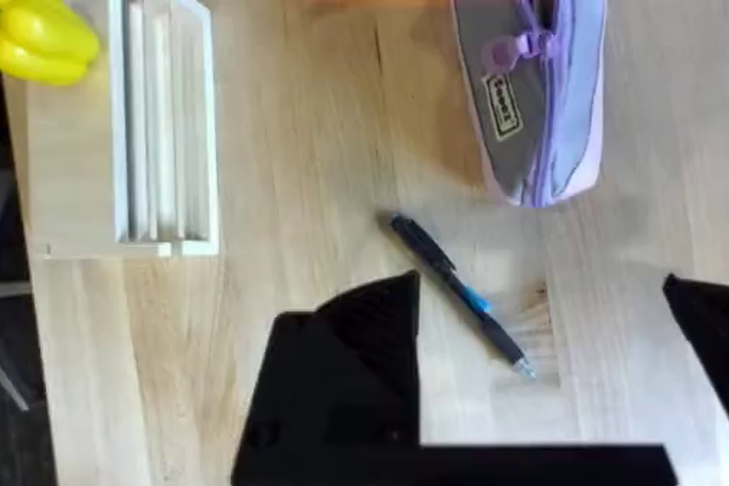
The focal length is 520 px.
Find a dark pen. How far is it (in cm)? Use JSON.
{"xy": [405, 228], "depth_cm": 36.0}
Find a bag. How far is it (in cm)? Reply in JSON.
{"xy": [530, 41], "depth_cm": 24.8}
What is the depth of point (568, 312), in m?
0.35
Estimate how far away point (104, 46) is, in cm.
35.0
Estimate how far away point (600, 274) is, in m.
0.35
